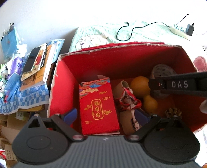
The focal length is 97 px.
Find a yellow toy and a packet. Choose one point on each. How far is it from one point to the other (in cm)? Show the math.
Yellow toy: at (141, 87), depth ≈ 19.9 cm
Packet: at (98, 107), depth ≈ 18.8 cm
Gap across the image ≈ 9.8 cm
Depth gap = 19.9 - 18.8 = 1.1 cm
Distance = sqrt(gap across the image^2 + depth gap^2) = sqrt(9.8^2 + 1.1^2) = 9.9 cm
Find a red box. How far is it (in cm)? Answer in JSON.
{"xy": [62, 82], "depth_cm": 16.6}
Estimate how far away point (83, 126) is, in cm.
17.3
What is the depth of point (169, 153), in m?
0.039
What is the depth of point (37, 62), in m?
0.315
